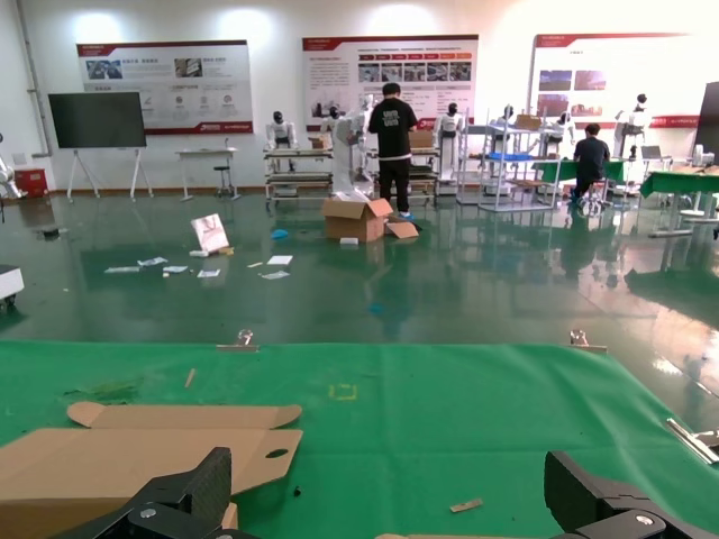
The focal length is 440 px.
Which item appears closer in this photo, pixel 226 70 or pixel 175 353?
pixel 175 353

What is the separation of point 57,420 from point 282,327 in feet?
7.673

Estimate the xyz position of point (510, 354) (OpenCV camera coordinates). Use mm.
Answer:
(249, 138, 737)

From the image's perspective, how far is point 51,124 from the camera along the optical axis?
6713 mm

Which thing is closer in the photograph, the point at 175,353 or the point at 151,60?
the point at 175,353

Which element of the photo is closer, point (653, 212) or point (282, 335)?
point (282, 335)

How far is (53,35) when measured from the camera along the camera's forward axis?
644.4cm

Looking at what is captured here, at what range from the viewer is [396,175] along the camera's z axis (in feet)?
17.472

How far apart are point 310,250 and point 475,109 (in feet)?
14.230

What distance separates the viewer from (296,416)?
56.9cm

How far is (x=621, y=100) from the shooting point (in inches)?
266.12

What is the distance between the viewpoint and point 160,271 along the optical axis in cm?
393.9

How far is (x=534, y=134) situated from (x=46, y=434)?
6.965 meters

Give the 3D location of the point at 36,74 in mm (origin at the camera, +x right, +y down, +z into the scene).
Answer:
(-4910, -2983, 6565)

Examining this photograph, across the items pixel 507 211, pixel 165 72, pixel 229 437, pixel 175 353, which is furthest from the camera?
pixel 165 72

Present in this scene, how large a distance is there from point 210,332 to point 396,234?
2.456m

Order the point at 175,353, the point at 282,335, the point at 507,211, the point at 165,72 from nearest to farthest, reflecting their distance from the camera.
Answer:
the point at 175,353 → the point at 282,335 → the point at 507,211 → the point at 165,72

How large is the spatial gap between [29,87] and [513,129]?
7.148 m

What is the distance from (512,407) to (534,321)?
2611 mm

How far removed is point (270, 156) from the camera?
666.6 centimetres

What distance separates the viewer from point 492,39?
22.613ft

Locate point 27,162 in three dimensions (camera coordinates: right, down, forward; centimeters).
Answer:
(-502.0, -165.2, 653.1)

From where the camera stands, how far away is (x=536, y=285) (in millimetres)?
3672
